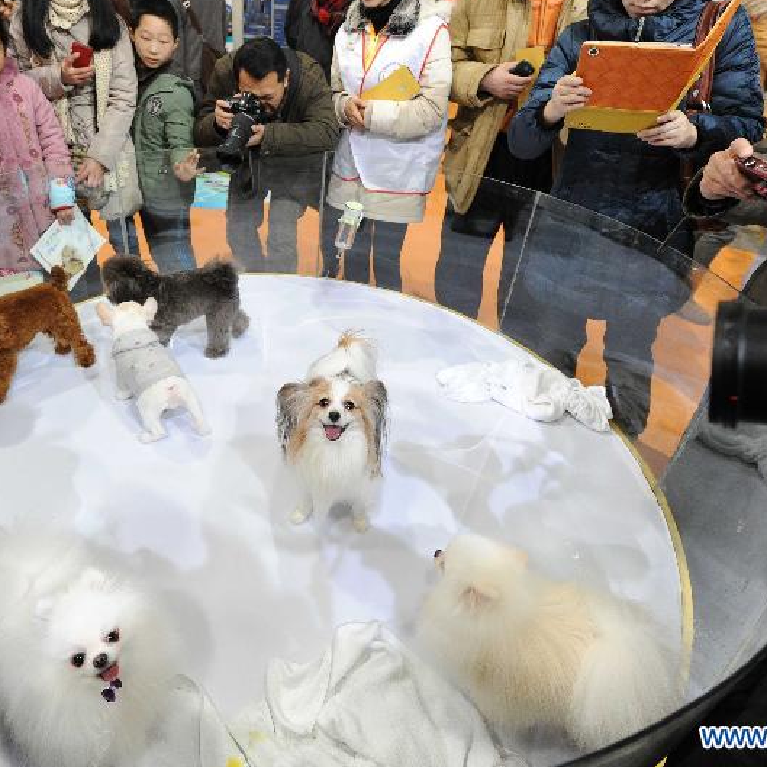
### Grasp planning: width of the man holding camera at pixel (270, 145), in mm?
452 mm

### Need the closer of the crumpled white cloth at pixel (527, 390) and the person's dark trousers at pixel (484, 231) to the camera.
the crumpled white cloth

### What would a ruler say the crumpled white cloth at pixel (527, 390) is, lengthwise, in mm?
480 mm

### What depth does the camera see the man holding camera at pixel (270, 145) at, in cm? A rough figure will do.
247 cm

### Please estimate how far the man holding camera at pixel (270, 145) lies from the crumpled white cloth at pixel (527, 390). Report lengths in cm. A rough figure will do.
113 cm

